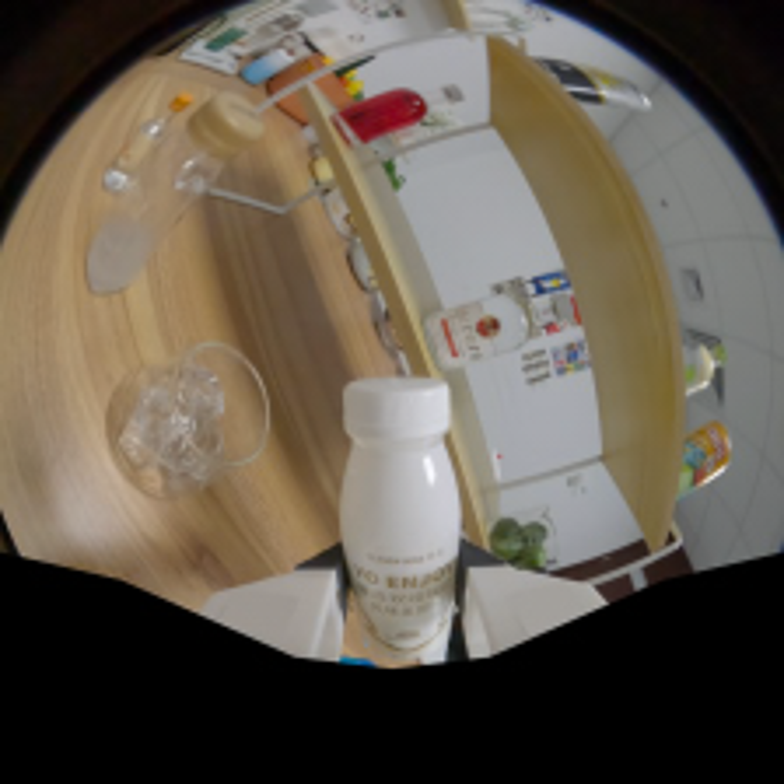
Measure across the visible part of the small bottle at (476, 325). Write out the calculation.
Actual size ≈ 3.7 cm
Endpoints: (469, 302), (486, 359)
Apparent size = √((486 - 469)² + (359 - 302)²) = 59 px
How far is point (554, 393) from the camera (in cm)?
190.1
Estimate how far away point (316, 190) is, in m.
0.340
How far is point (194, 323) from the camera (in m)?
0.202
